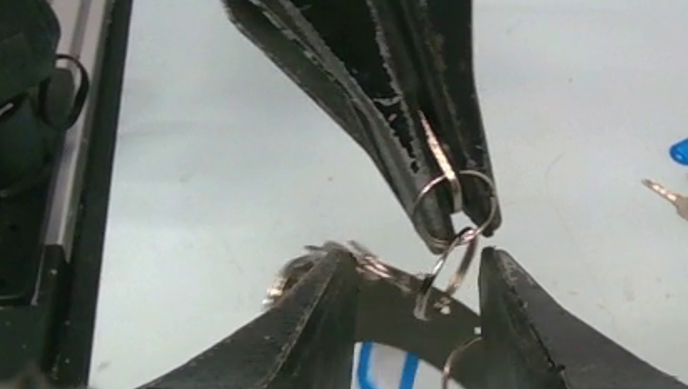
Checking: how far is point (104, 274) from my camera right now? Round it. 45 centimetres
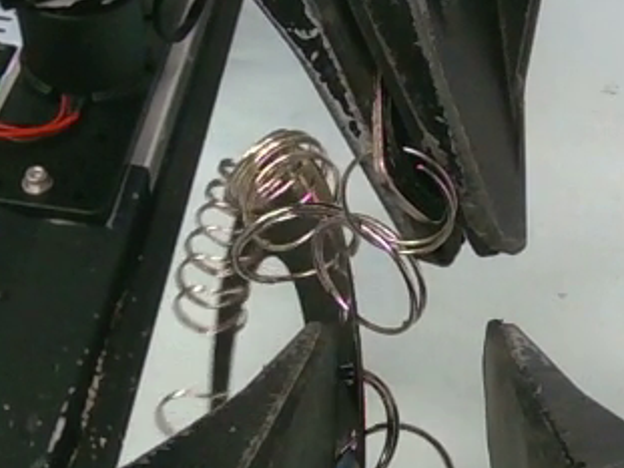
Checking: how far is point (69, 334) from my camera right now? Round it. 39 centimetres
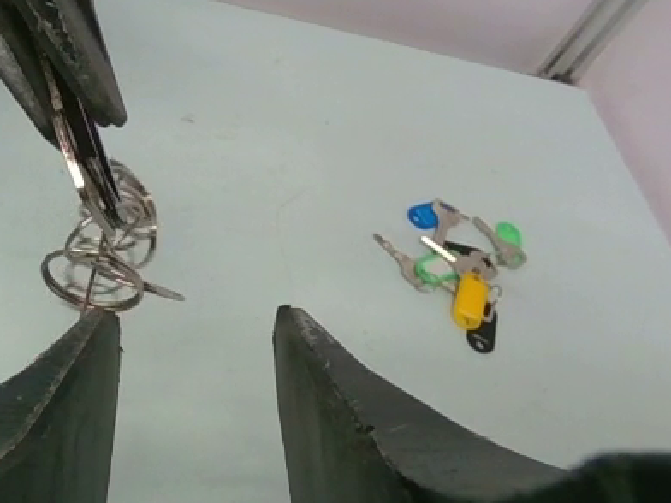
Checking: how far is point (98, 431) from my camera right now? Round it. 11 centimetres
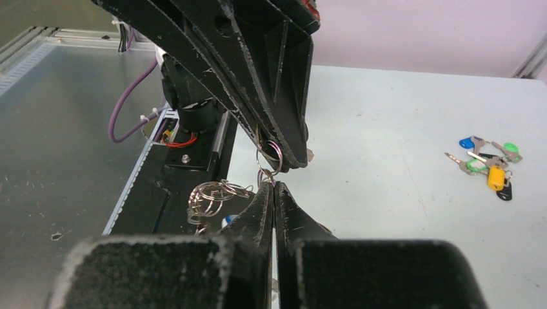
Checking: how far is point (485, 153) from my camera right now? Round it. 50 centimetres
